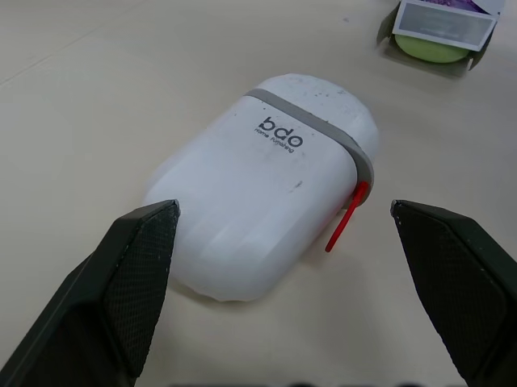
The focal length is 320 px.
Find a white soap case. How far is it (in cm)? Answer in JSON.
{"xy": [261, 181], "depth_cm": 11.2}
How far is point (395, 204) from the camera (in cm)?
10.4
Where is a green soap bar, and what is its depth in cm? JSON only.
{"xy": [437, 52], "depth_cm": 21.6}
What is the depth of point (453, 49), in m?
0.21
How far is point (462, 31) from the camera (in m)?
0.20
